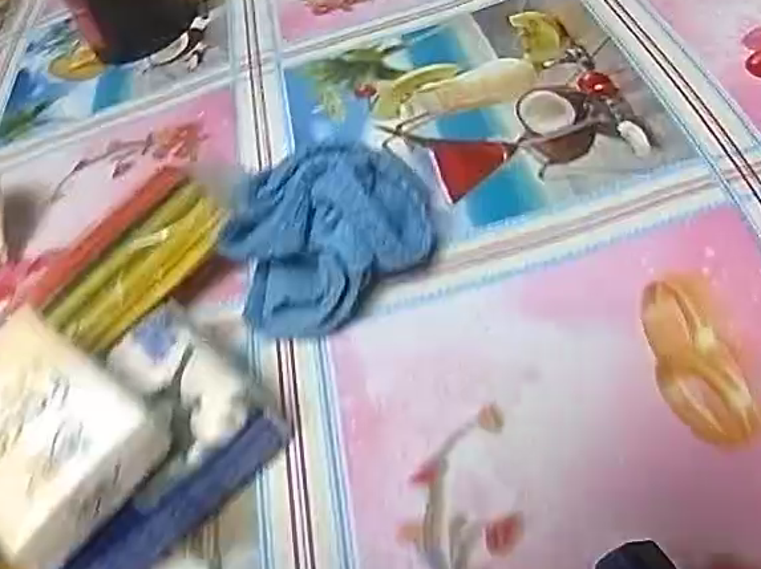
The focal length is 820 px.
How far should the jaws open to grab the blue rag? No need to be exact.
0.06 m
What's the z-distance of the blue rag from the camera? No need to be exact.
0.22 m
